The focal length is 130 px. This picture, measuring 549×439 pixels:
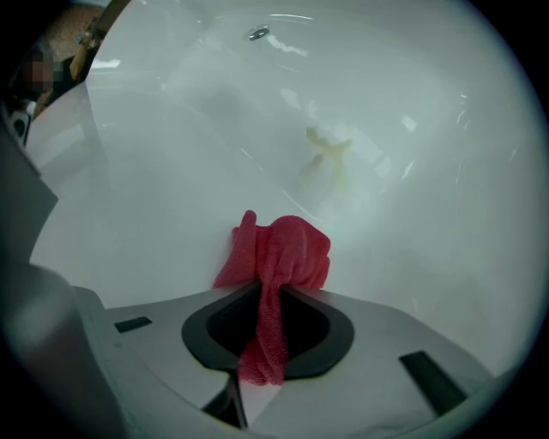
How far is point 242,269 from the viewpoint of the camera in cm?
10.6

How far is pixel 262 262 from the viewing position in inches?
4.18

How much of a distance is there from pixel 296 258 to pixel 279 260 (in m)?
0.015

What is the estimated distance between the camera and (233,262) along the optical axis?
0.357ft

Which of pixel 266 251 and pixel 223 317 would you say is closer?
pixel 223 317

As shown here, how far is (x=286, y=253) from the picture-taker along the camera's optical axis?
4.18 inches

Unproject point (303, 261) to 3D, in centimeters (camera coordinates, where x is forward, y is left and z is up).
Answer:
(10.8, -2.5, -3.6)

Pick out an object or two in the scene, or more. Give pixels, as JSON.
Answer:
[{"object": "yellowish stain", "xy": [330, 151]}, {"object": "round metal drain fitting", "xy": [258, 33]}]

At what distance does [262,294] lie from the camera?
0.316 ft

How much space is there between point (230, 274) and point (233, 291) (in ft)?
0.086

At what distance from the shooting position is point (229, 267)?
0.109 m

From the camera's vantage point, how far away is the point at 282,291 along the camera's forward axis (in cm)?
9.2

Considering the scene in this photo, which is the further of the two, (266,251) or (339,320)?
(266,251)

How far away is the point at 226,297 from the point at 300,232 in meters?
0.077

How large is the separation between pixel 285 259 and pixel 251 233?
3.7 centimetres

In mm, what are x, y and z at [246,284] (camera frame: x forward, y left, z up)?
(95, 22, -52)

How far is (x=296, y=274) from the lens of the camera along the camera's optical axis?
0.105 m
